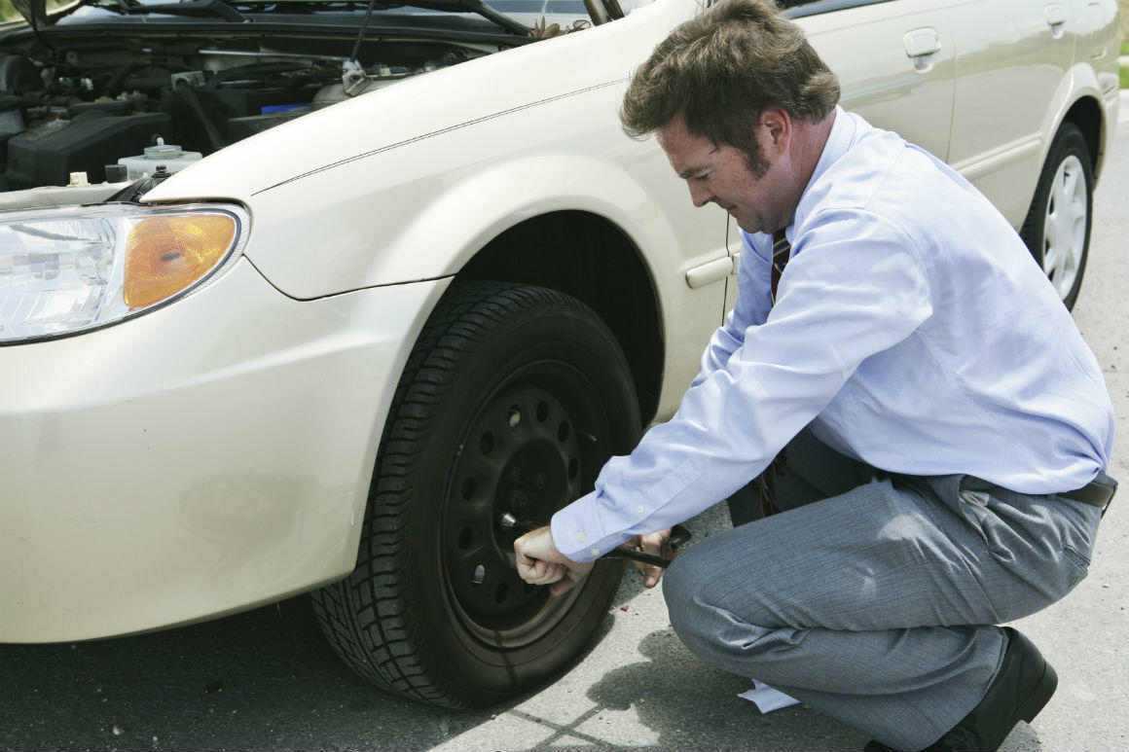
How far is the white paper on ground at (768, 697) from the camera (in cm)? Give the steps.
Edge pixels: (738, 694), (799, 703)
Real size ≈ 11.0 cm
Apparent size = √((799 − 738)² + (703 − 694)²) = 62 px
Focal length ≈ 1390 px
Depth = focal length × real size ÷ apparent size = 1390 × 11.0 ÷ 62 = 246.6 cm
